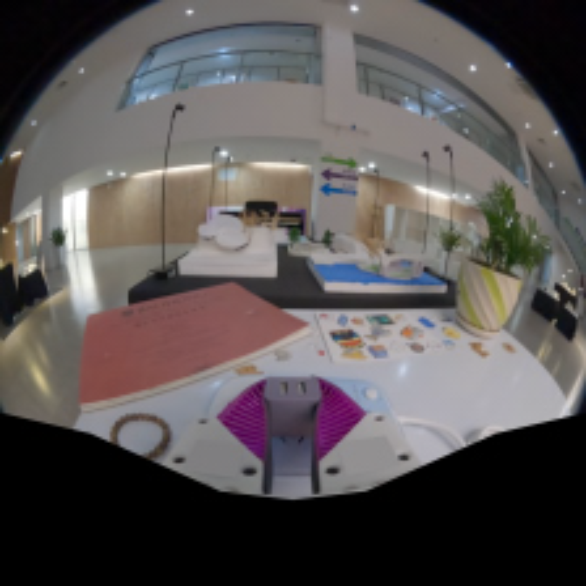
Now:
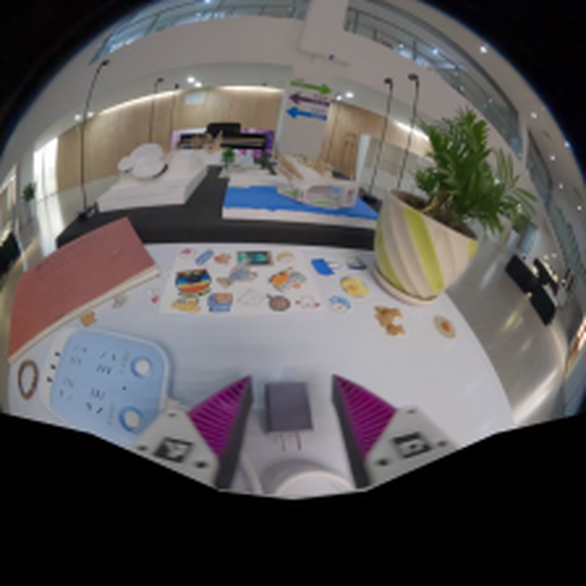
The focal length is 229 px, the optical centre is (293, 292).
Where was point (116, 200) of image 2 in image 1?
[200, 265]
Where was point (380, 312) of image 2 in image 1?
[472, 345]
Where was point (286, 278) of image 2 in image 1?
[411, 332]
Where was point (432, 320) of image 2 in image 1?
[501, 345]
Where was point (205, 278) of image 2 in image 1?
[355, 336]
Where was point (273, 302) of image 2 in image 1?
[413, 347]
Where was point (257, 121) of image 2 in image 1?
[289, 199]
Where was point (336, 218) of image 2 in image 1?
[412, 287]
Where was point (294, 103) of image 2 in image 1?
[326, 179]
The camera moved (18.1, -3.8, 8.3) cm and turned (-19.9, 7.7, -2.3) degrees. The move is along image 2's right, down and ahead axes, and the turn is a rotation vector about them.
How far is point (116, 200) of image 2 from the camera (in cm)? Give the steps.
Match in image 1: (200, 265)
Lens distortion: too large to triangulate
Estimated depth: about 51.5 cm
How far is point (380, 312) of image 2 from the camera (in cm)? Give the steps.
Match in image 1: (472, 345)
Lens distortion: too large to triangulate
Estimated depth: about 32.4 cm
